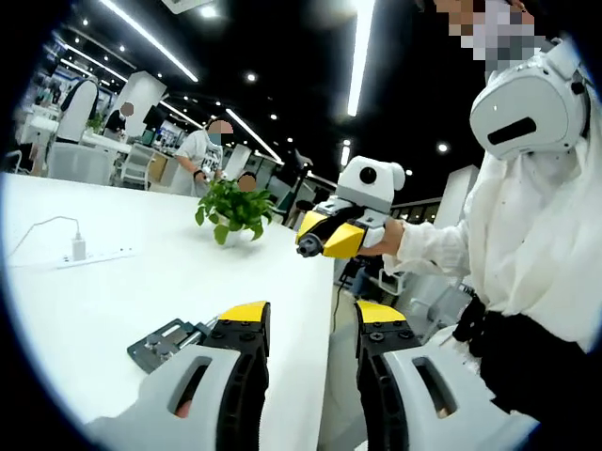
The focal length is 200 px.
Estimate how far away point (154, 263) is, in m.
0.42
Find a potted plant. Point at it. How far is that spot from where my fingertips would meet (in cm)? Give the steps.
Where the fingertips would meet: pixel (313, 312), depth ≈ 11.6 cm
Potted plant: pixel (235, 210), depth ≈ 76.8 cm
Forward = object depth − fingertip depth = 76.8 − 11.6 = 65.2 cm
Right of the fingertips ≈ -29.7 cm
Down from the fingertips ≈ -9.4 cm
Distance = √(forward² + right² + down²) = √(65.2² + (-29.7)² + (-9.4)²) = 72.3 cm
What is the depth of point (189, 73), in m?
2.85
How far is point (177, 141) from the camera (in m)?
4.73
